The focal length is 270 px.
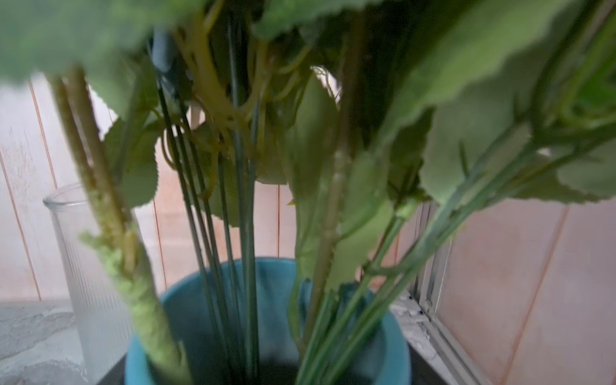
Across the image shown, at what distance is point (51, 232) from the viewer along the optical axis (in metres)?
0.356

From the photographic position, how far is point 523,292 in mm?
323

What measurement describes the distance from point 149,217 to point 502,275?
46.8cm

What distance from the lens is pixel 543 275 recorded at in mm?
304

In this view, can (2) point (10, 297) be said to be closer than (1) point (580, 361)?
No

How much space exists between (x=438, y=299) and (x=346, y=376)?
16.37 inches

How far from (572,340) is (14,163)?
2.235 feet

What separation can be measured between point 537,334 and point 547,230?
102 millimetres

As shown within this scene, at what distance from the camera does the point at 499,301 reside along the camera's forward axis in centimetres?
34.9

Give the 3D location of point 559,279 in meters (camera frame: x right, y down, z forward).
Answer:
(0.232, 0.077, 0.292)

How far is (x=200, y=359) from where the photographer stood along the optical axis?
3.10 inches

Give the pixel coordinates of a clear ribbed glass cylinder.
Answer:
[85, 268]

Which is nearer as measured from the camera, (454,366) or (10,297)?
(454,366)

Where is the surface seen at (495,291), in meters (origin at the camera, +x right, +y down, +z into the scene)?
(0.217, 0.111, 0.354)

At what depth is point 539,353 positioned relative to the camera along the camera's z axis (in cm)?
31.0

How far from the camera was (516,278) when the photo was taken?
0.330 m

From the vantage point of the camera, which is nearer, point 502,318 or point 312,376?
point 312,376

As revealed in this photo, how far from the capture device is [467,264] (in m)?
0.388
